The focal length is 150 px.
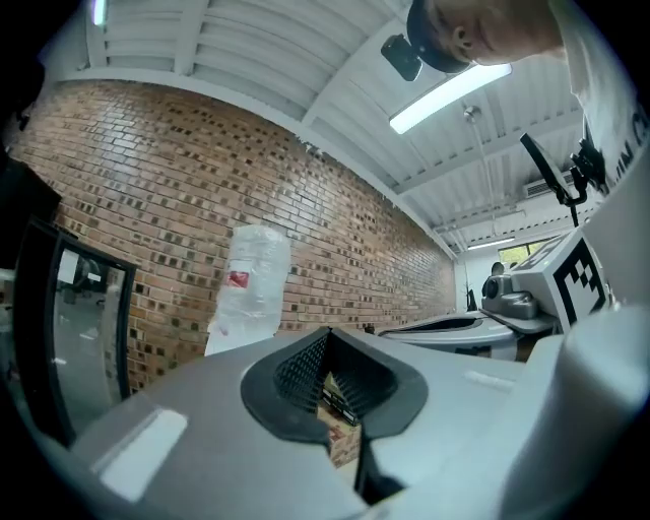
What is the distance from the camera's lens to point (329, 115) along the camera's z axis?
130.0 centimetres

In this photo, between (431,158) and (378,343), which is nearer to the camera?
(378,343)

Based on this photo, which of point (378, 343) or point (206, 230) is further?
point (206, 230)

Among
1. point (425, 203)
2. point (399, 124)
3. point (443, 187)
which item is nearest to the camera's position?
point (399, 124)

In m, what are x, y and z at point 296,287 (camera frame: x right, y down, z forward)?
(-0.201, 0.194, 0.960)

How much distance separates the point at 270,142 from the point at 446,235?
407.5 centimetres

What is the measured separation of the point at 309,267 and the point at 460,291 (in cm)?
479.5

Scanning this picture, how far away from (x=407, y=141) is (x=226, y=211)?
2.04 metres

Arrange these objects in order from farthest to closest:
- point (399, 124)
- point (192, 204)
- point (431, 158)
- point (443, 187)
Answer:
point (443, 187) > point (431, 158) > point (399, 124) > point (192, 204)

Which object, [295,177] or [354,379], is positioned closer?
[354,379]

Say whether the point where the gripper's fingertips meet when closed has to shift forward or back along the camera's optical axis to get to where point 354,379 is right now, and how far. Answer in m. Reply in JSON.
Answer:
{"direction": "back", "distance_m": 0.037}

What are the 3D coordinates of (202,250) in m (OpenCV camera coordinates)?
(-0.655, -0.039, 0.675)

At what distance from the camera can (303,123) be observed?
1246 mm

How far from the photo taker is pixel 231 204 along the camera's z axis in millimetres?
794

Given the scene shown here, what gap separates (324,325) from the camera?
3.379 feet

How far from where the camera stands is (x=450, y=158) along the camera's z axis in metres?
1.51

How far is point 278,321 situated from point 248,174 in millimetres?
925

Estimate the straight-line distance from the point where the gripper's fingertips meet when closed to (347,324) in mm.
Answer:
1158

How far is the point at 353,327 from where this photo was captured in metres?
1.19

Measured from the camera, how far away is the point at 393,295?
159.1 cm

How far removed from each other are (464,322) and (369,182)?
1.89 m

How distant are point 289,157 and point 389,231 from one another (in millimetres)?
1330

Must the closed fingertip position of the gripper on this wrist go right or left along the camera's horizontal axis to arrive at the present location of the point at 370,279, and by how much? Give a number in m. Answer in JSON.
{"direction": "right", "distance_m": 0.392}

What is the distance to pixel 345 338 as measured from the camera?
3.50 inches

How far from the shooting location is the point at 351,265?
1280 mm

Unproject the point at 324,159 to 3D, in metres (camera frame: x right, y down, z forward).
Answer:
(-0.028, -0.932, 1.312)

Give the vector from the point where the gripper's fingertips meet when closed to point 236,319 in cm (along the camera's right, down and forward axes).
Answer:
(-30.8, 15.0, 33.1)
